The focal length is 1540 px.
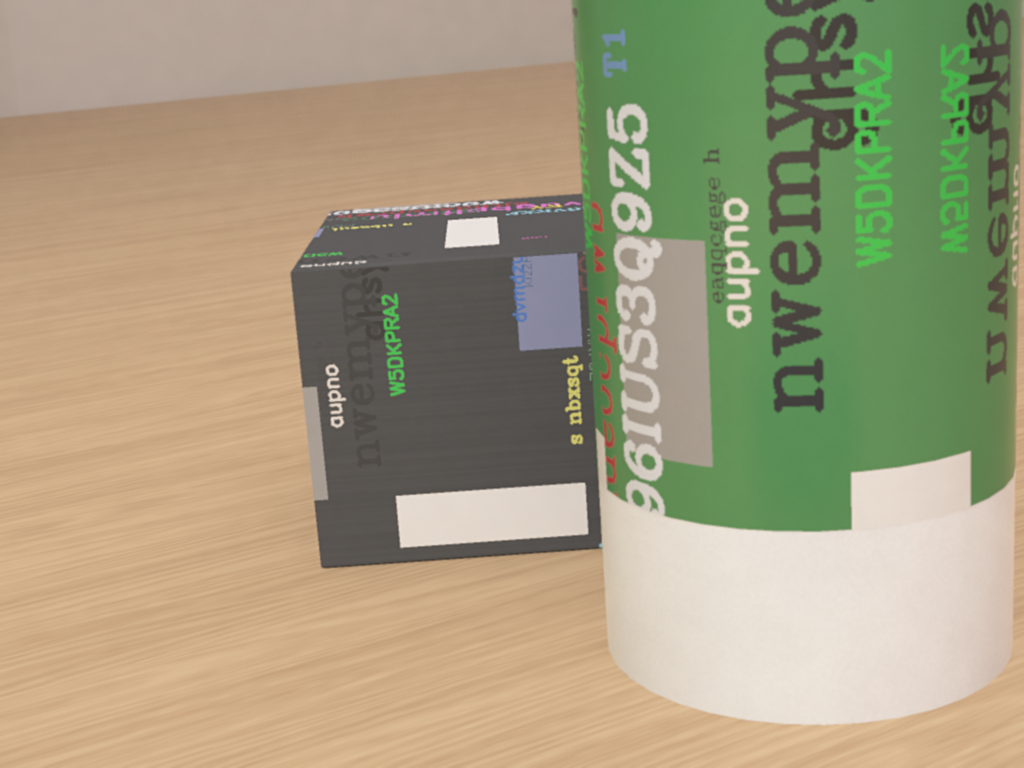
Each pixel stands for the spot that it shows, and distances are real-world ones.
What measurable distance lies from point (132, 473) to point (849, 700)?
27.5cm

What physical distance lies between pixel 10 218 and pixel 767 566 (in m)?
0.985

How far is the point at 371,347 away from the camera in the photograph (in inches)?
15.23

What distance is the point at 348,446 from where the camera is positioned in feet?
1.290

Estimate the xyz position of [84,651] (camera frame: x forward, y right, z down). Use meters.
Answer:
(0.360, -0.100, 0.062)

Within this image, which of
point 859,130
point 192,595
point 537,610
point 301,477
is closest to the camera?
point 859,130

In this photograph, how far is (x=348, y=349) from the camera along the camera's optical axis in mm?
387

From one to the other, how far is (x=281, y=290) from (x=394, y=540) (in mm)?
417

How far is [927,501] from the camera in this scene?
293mm

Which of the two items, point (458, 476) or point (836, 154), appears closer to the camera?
point (836, 154)

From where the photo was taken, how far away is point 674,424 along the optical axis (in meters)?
0.298

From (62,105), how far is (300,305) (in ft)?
7.339

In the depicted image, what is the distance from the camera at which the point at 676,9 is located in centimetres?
27.6

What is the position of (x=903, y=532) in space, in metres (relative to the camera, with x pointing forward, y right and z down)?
(0.292, 0.074, 0.028)

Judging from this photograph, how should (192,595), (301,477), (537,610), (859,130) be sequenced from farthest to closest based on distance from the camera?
1. (301,477)
2. (192,595)
3. (537,610)
4. (859,130)

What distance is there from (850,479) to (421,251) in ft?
0.481

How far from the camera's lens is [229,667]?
0.346 meters

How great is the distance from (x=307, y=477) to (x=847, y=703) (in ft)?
0.736

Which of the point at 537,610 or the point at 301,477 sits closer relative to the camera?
the point at 537,610

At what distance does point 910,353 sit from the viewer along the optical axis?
284 millimetres

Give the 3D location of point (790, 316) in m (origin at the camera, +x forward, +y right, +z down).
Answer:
(0.281, 0.051, -0.012)

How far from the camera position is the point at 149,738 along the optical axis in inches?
12.39
